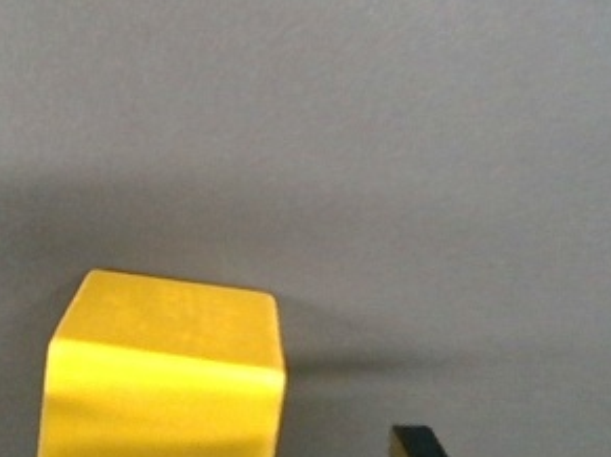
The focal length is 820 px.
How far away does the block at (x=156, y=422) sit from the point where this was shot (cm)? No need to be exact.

17 centimeters

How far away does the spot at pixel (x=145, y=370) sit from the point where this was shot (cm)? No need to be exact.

16 centimeters

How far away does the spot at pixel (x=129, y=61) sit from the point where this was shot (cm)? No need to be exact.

20 centimeters

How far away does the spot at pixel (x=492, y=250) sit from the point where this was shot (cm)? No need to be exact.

22 centimeters

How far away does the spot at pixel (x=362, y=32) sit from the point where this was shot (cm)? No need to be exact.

20 centimeters

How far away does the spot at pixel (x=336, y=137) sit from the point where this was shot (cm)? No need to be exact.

21 centimeters

